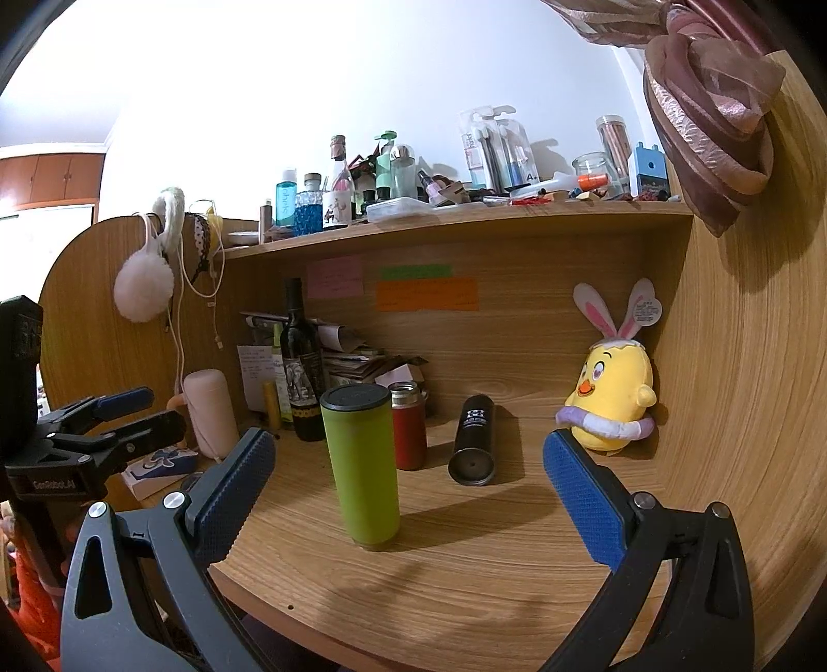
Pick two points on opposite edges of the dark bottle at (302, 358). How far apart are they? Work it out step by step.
Actual span ≈ 6.9 cm
Endpoints: (283, 362), (321, 356)
Span in the image = sqrt((321 - 283)^2 + (362 - 356)^2) = 38 px
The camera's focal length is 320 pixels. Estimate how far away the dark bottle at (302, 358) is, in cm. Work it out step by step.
Depth = focal length * actual span / span in the image = 320 * 6.9 / 38 = 58.1 cm
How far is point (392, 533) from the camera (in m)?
0.299
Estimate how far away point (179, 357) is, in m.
0.455
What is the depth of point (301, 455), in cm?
51.0
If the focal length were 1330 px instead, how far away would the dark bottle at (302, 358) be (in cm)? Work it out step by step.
Depth = focal length * actual span / span in the image = 1330 * 6.9 / 38 = 241.5 cm
